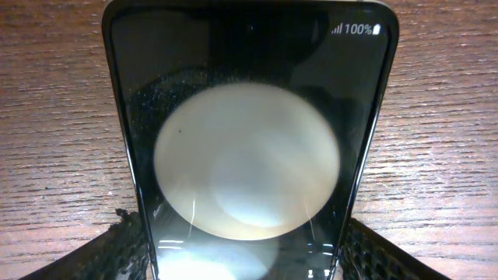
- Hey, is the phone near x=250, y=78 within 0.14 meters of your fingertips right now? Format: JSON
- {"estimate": true}
